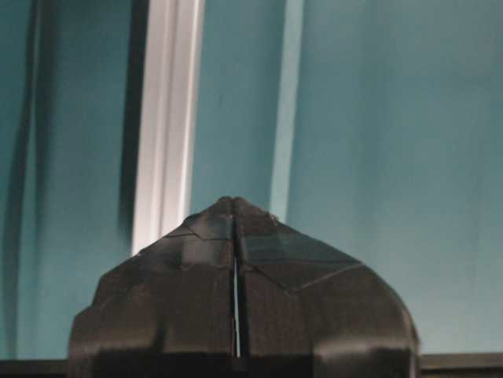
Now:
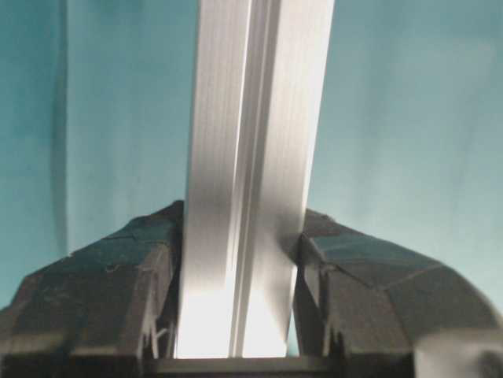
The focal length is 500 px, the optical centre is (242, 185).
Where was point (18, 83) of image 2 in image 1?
out of view
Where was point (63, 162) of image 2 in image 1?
[17, 224]
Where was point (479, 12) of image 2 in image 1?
[479, 43]
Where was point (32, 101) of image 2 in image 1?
out of view
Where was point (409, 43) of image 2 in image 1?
[407, 78]
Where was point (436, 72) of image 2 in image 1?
[441, 108]
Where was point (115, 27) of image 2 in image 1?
[85, 67]
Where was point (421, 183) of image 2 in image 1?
[439, 236]
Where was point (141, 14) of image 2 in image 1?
[114, 53]
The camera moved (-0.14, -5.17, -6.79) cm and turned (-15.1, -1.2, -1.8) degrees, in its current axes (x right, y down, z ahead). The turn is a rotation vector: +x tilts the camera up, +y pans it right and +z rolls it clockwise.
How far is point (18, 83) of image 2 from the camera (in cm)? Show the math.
In image 1: out of view, so can't triangulate
Depth by eye ≈ 39.6 cm
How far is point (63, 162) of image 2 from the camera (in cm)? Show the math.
In image 1: (17, 224)
Lens distortion: small
Corrected for the turn = (17, 224) rotated by (15.1, 1.2, 1.8) degrees = (27, 84)
Disparity in y = 84 − 162 = -78 px
Pixels from centre = 84 − 185 = -101 px
Depth = (focal length × move down − pixels from centre × move ahead) ÷ disparity = (500 × (-5.17) − (-101) × (-6.79)) ÷ (-78) = (-2585 − 685.79) ÷ (-78) = -3270.79 ÷ (-78) = 41.9 cm
